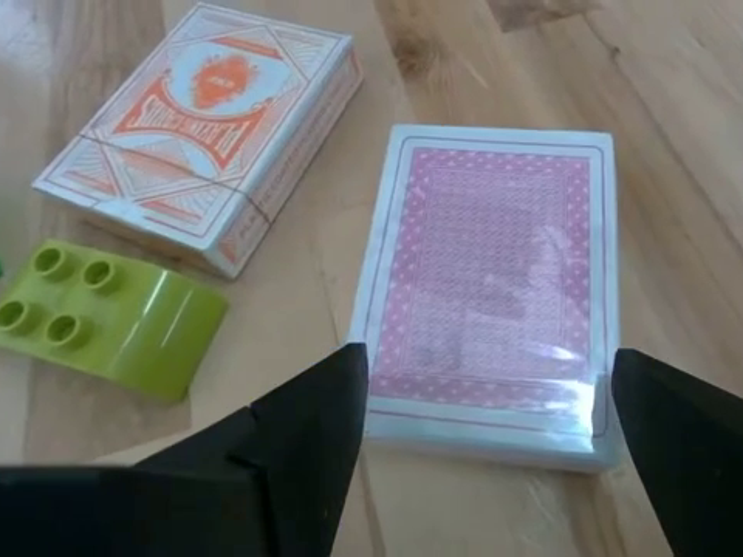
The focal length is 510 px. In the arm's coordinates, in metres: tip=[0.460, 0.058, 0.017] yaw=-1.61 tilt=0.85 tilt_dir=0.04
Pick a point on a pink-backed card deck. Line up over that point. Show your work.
Pink-backed card deck: pixel (488, 310)
Going straight down, the gripper lands at: (493, 377)
Gap right in the image ≈ -0.001 m
Gap up in the image ≈ 0.017 m
Image right, in the arm's axes = (cos(yaw), sin(yaw)) = (cos(-1.61), sin(-1.61)) = (-0.039, -0.999)
Image up, in the arm's axes = (-sin(yaw), cos(yaw)) = (0.999, -0.039)
Move = gap right × image right + gap up × image up = -0.001 × (-0.039, -0.999) + 0.017 × (0.999, -0.039) = (0.017, 0.000) m
New position = tip + move = (0.460, 0.058) + (0.017, 0.000) = (0.477, 0.058) m
Length of the move = √(0.017² + 0.000²) = 0.017 m
Lined up before moving (within 0.02 m)? 0.017 < 0.02, so yes
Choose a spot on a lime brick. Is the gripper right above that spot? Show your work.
Lime brick: pixel (104, 316)
Going straight down, the gripper lands at: (493, 377)
Gap right in the image ≈ -0.101 m
Gap up in the image ≈ 0.018 m
Image right, in the arm's axes = (cos(yaw), sin(yaw)) = (cos(-1.61), sin(-1.61)) = (-0.039, -0.999)
Image up, in the arm's axes = (-sin(yaw), cos(yaw)) = (0.999, -0.039)
Move = gap right × image right + gap up × image up = -0.101 × (-0.039, -0.999) + 0.018 × (0.999, -0.039) = (0.022, 0.100) m
New position = tip + move = (0.460, 0.058) + (0.022, 0.100) = (0.482, 0.158) m
Length of the move = √(0.022² + 0.100²) = 0.102 m
Lined up (within 0.02 m)? 0.102 ≥ 0.02, so no
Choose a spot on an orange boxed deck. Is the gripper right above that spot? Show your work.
Orange boxed deck: pixel (203, 132)
Going straight down, the gripper lands at: (493, 377)
Gap right in the image ≈ -0.088 m
Gap up in the image ≈ 0.081 m
Image right, in the arm's axes = (cos(yaw), sin(yaw)) = (cos(-1.61), sin(-1.61)) = (-0.039, -0.999)
Image up, in the arm's axes = (-sin(yaw), cos(yaw)) = (0.999, -0.039)
Move = gap right × image right + gap up × image up = -0.088 × (-0.039, -0.999) + 0.081 × (0.999, -0.039) = (0.084, 0.085) m
New position = tip + move = (0.460, 0.058) + (0.084, 0.085) = (0.544, 0.143) m
Length of the move = √(0.084² + 0.085²) = 0.120 m
Lined up (within 0.02 m)? 0.120 ≥ 0.02, so no
